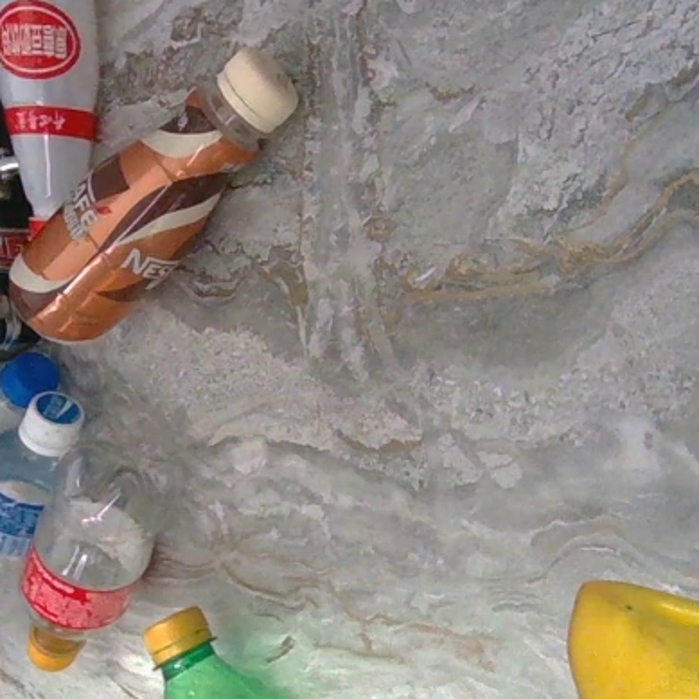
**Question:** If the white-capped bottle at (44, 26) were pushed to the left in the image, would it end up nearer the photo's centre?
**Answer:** no

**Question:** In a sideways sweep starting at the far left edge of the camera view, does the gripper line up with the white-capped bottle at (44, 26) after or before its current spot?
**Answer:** before

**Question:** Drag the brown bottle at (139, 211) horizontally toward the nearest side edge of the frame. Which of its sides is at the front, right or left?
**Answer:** left

